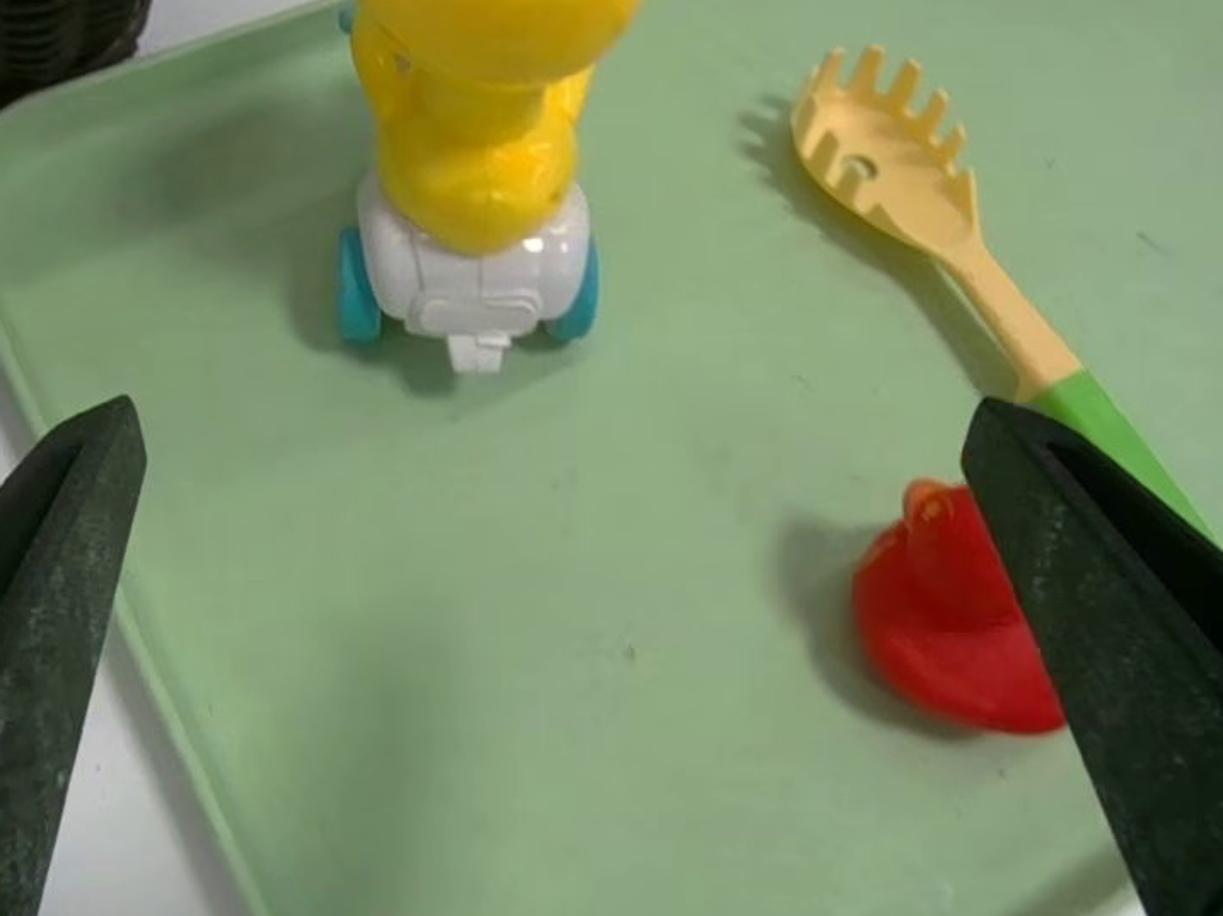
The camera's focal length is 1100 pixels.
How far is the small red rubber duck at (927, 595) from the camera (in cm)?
21.5
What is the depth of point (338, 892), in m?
0.205
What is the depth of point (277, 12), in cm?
28.4
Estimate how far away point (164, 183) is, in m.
0.272
